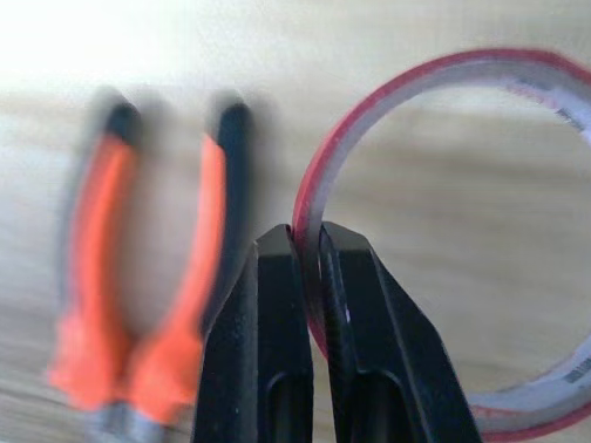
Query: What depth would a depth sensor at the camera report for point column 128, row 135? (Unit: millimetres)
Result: 159 millimeters
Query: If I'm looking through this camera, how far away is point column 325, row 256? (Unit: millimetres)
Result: 82 millimeters
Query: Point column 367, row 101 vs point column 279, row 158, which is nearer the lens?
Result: Point column 367, row 101
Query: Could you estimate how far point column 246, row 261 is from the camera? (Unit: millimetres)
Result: 79 millimeters
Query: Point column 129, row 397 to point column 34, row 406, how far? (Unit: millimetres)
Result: 44 millimeters
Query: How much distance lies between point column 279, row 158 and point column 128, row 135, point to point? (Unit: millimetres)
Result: 55 millimeters
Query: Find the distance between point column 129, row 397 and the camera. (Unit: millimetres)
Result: 142 millimeters
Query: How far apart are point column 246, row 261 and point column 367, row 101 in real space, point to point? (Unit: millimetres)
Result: 42 millimeters
